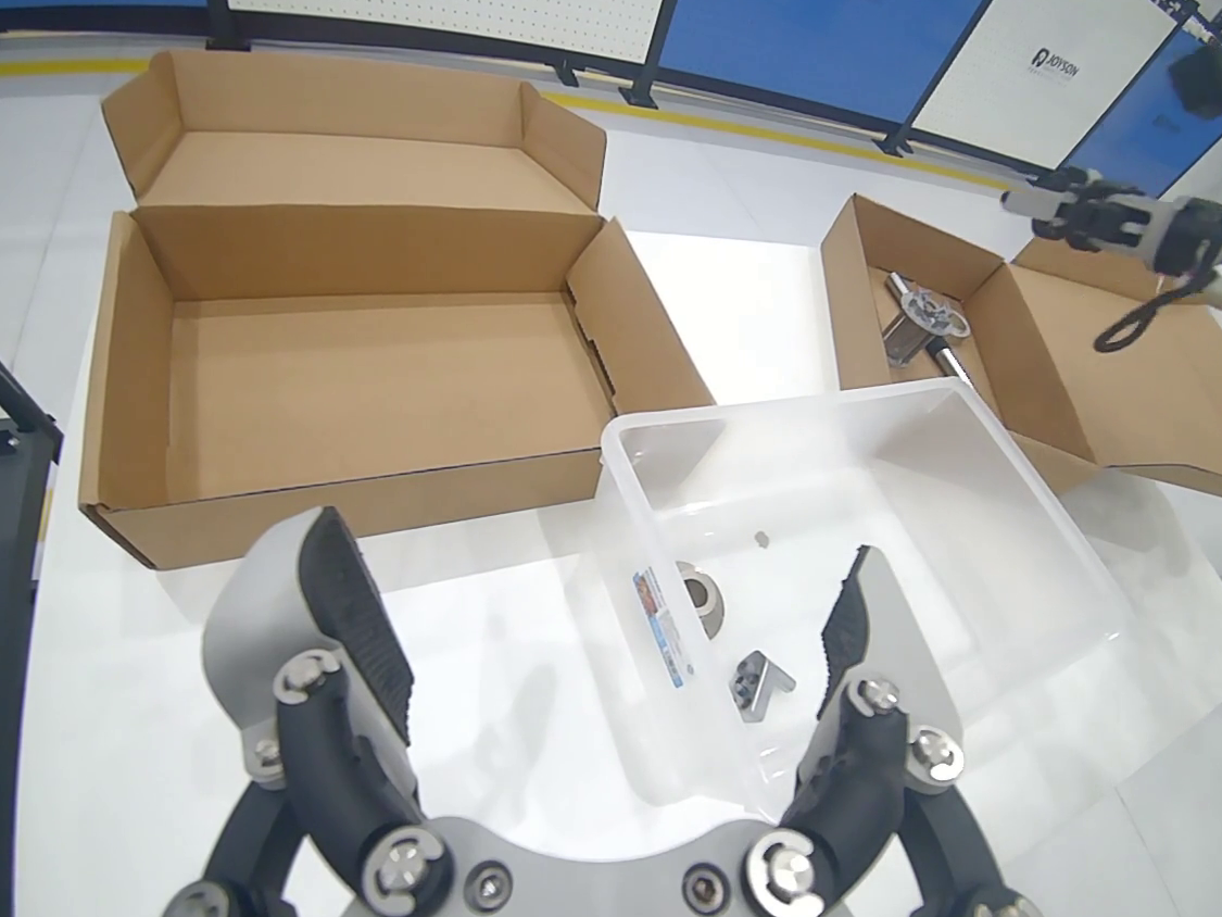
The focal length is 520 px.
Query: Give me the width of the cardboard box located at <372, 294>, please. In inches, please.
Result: 12.8 inches
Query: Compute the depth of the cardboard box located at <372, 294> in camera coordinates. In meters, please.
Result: 0.388 meters
